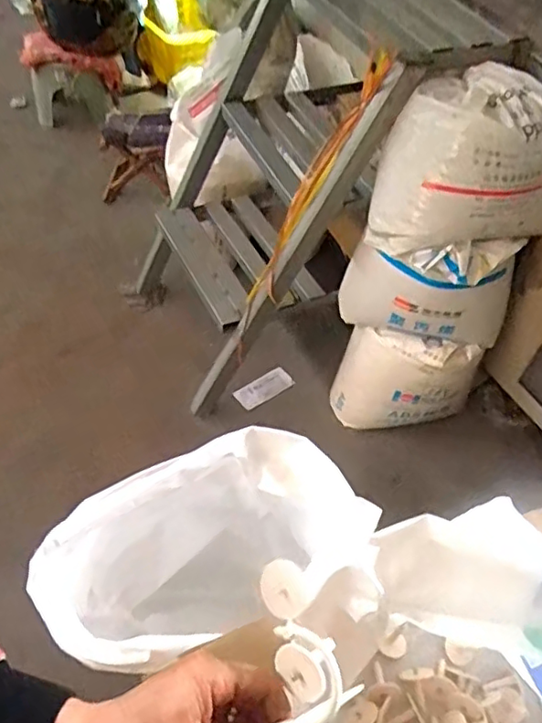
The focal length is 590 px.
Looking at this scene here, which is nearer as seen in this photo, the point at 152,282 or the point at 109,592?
the point at 109,592

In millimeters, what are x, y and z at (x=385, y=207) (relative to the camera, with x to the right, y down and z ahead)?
(218, -292, 1149)

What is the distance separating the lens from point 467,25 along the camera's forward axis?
112.3cm

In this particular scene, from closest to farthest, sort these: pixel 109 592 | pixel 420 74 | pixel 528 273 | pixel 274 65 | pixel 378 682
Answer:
pixel 378 682, pixel 420 74, pixel 109 592, pixel 528 273, pixel 274 65

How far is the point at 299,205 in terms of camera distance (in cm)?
118.2

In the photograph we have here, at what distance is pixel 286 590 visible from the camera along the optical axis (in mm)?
358

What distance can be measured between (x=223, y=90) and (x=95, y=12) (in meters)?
0.374

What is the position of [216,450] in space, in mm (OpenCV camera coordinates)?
(-76, 124, 813)

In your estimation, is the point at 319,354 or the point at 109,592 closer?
the point at 109,592

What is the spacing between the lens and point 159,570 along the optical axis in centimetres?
118.7

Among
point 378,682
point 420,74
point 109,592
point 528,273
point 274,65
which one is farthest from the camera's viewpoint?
point 274,65

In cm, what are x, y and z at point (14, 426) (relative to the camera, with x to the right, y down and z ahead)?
(-75.7, 19.3, 174.2)

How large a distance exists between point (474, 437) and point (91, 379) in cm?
114.7

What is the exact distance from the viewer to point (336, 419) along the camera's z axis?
1744 millimetres

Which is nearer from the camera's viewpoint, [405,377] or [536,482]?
[405,377]

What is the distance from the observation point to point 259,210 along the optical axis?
1669 millimetres

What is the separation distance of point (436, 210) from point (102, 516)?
0.775 m

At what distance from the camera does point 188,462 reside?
2.629ft

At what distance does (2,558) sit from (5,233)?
3.270 feet

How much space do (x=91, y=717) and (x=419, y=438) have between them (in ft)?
4.915

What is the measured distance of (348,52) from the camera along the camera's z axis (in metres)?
1.367

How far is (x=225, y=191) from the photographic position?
5.240 feet

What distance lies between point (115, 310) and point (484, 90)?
1283mm
